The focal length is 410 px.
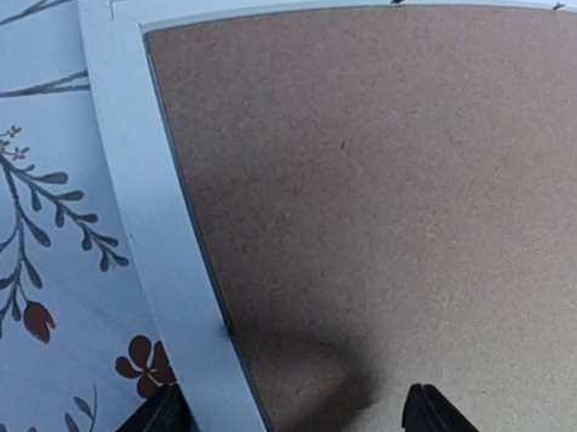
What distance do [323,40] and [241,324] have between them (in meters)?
0.09

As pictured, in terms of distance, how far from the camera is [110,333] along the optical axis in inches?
3.76

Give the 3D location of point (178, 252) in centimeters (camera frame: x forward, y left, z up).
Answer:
(9.9, 2.7, -0.9)

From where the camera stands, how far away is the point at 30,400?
8.6cm

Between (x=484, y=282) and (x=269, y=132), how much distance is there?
89 millimetres

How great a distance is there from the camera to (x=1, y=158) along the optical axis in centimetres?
9.0

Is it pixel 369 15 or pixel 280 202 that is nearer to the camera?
pixel 280 202

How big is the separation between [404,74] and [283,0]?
48 mm

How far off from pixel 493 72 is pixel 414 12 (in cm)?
4.2

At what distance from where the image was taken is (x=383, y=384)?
0.11 meters

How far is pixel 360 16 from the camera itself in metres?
0.13

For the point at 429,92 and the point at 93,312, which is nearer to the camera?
the point at 93,312

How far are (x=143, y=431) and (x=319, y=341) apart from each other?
0.178 feet

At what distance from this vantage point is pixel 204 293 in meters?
0.10

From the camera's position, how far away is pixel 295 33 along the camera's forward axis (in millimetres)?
121

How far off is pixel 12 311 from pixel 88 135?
0.166ft

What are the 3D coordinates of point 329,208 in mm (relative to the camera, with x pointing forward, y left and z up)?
(116, -12, 2)

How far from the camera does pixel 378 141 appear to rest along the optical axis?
125 millimetres

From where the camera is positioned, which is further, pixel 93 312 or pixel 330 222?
pixel 330 222

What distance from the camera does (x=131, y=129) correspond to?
10.0 cm

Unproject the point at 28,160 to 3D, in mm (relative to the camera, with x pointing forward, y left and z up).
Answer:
(93, 69, 14)
